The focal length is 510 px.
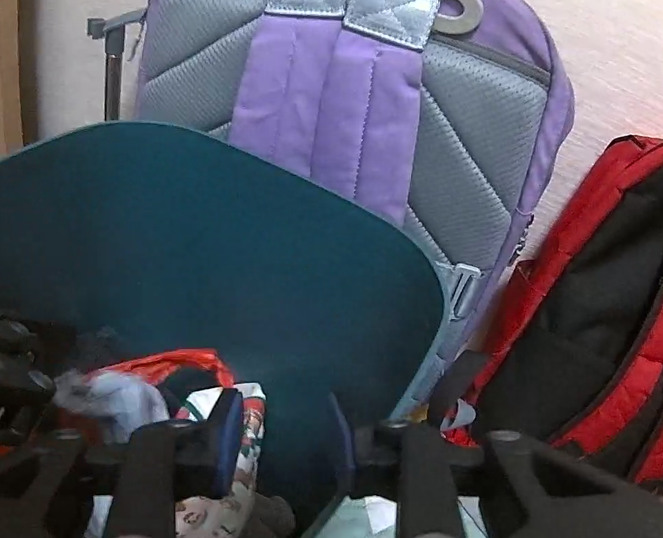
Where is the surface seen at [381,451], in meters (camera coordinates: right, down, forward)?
(0.010, 0.036, 0.097)

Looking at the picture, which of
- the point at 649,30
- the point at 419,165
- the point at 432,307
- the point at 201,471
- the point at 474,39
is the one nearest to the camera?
the point at 201,471

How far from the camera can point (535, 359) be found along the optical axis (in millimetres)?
424

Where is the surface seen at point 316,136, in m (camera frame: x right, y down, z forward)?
(-0.009, -0.081, 0.308)

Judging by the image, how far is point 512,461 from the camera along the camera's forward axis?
0.081 meters

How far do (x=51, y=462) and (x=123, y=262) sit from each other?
10.54 inches

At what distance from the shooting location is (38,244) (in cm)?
26.2

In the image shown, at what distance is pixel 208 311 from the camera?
0.336 metres

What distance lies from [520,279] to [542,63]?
234 mm

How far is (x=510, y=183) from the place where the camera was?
12.08 inches

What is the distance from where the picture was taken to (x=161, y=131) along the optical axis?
28.2 centimetres

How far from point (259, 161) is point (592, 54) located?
31.6 cm

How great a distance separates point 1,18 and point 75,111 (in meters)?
0.187

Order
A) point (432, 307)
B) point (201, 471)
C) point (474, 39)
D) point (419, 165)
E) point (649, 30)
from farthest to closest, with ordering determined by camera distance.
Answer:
1. point (649, 30)
2. point (419, 165)
3. point (474, 39)
4. point (432, 307)
5. point (201, 471)

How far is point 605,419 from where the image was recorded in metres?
0.396

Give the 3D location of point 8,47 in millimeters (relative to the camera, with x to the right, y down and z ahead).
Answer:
(-405, -288, 517)

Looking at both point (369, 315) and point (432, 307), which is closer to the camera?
point (432, 307)

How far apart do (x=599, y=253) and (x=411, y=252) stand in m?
0.234

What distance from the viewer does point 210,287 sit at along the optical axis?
0.328 meters

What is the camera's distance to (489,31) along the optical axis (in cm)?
26.5

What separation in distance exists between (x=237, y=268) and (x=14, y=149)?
508 mm

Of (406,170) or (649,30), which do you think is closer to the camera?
(406,170)
